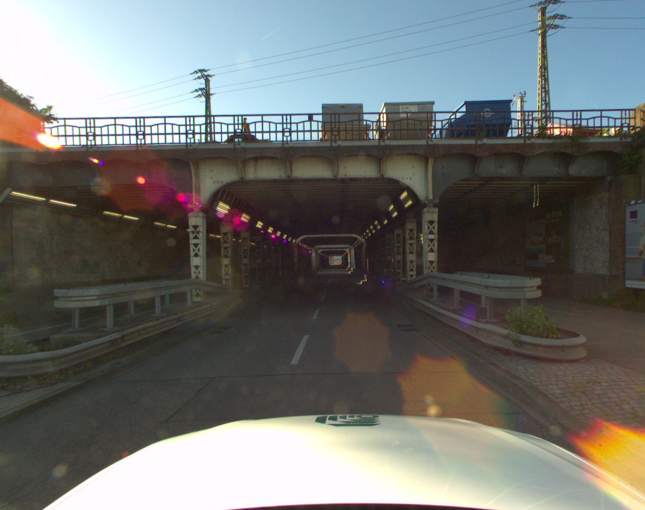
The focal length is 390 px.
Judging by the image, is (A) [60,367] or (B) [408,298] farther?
(B) [408,298]

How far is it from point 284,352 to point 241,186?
27.9 feet

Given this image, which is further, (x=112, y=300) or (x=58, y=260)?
(x=58, y=260)

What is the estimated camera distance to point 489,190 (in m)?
15.7

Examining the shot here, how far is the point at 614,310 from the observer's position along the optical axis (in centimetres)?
1101

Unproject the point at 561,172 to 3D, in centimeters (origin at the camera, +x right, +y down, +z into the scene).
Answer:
(813, -274, 1287)

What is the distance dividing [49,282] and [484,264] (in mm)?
22308

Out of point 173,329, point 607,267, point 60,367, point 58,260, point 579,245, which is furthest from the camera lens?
point 58,260

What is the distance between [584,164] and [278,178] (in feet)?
34.2

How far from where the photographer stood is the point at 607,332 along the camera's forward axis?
7636mm

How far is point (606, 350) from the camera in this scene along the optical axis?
6.17 m

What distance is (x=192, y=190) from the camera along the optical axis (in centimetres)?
1333

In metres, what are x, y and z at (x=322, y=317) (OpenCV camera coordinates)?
(0.03, 2.01, 12.57)

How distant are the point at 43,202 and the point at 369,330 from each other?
12.5 meters

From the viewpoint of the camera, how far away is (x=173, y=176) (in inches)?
529

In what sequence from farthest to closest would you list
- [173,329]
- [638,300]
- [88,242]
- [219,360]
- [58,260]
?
[88,242]
[58,260]
[638,300]
[173,329]
[219,360]

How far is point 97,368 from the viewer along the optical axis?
6.55 m

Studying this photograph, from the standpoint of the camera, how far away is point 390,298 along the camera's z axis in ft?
58.6

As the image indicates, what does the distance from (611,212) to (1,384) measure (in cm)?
1610

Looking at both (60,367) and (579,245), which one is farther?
(579,245)

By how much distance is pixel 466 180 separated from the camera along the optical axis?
1363 centimetres

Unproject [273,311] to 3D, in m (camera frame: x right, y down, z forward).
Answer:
(-1.89, 2.17, 15.29)

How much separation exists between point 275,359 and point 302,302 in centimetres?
1116
